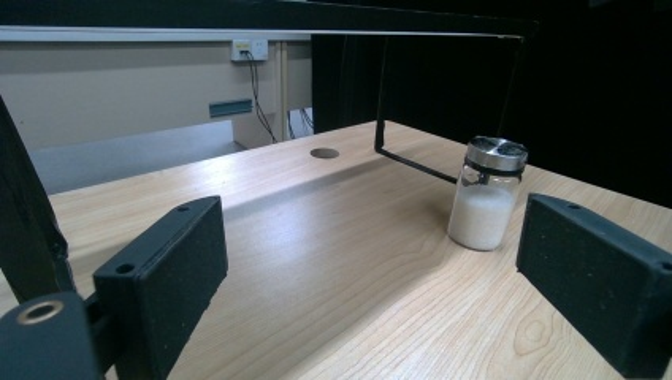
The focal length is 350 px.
**Question:** Find the depth of the spot at 579,193.
[1] 20.7 centimetres
[2] 62.6 centimetres
[3] 11.9 centimetres
[4] 36.0 centimetres
**Answer:** [2] 62.6 centimetres

**Question:** What's the camera depth reading for the spot at 75,105?
[1] 143.3 centimetres
[2] 40.0 centimetres
[3] 75.7 centimetres
[4] 21.1 centimetres
**Answer:** [1] 143.3 centimetres

**Question:** Can you tell me whether the spot at 336,258 or the spot at 664,227 is closer to the camera?
[1] the spot at 664,227
[2] the spot at 336,258
**Answer:** [2] the spot at 336,258

**Question:** How far off is the spot at 439,78 from whoever took this picture?
[1] 57.1 centimetres
[2] 124.9 centimetres
[3] 26.1 centimetres
**Answer:** [2] 124.9 centimetres

**Question:** what is distance of the spot at 387,160 to the camera
[1] 47.3 centimetres
[2] 73.6 centimetres
[3] 114.5 centimetres
**Answer:** [2] 73.6 centimetres

**Question:** From the camera, how far is the spot at 636,262?
[1] 6.4 centimetres
[2] 10.6 centimetres
**Answer:** [1] 6.4 centimetres

**Question:** Straight-line distance, the spot at 636,262 to the spot at 387,160?
[1] 67.9 centimetres
[2] 36.5 centimetres
**Answer:** [1] 67.9 centimetres

